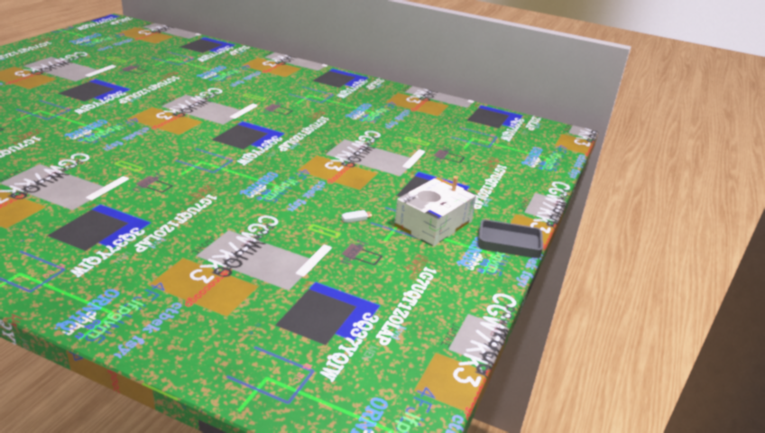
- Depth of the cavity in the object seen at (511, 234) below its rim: 1 centimetre
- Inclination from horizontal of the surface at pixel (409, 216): 90 degrees
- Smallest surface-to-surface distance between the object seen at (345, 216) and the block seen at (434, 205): 3 centimetres
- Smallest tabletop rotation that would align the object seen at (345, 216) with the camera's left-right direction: 23 degrees
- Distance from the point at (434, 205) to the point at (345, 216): 11 centimetres
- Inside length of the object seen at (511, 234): 7 centimetres
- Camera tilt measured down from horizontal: 32 degrees
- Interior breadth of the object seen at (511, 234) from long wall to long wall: 4 centimetres
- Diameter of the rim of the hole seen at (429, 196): 3 centimetres
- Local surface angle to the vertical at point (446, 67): 0 degrees
